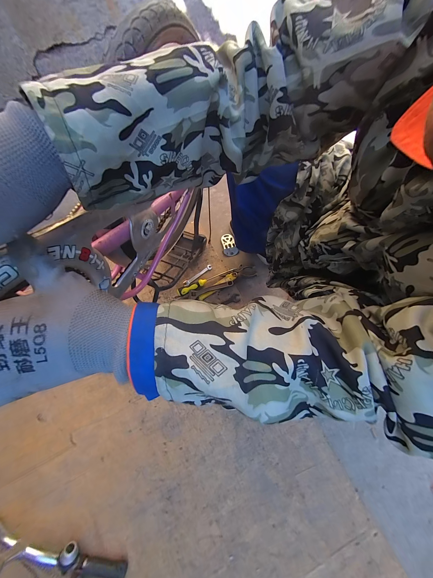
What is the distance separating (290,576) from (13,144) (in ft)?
3.21

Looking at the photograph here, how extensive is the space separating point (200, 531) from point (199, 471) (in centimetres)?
13.2

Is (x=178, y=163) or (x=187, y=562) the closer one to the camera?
(x=178, y=163)

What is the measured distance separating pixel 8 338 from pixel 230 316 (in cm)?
15.7

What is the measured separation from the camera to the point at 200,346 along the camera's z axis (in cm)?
15.9

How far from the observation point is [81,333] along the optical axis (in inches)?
6.05

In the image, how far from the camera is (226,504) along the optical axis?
58.5 cm

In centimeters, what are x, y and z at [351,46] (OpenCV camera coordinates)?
(11.2, -20.1, 17.0)

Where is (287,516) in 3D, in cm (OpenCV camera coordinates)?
(20.1, 63.9, 57.4)

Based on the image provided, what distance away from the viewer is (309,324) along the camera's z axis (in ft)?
0.60

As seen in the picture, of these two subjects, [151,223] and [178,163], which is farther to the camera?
[151,223]

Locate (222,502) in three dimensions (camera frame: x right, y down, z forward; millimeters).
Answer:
(17, 614, 588)

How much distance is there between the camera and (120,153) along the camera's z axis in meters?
0.17

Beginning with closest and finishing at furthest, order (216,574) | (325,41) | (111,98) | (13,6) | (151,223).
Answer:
(111,98) < (325,41) < (151,223) < (216,574) < (13,6)

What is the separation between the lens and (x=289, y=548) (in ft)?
1.81

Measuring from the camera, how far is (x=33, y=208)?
0.15 metres

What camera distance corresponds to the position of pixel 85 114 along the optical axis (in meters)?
0.15

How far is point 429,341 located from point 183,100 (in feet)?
0.92

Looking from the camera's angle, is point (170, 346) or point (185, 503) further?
point (185, 503)

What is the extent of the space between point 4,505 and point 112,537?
12.64 inches

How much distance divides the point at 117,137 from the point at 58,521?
0.91 meters

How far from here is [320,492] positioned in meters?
0.59

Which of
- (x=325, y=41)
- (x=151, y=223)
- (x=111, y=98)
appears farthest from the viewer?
(x=151, y=223)
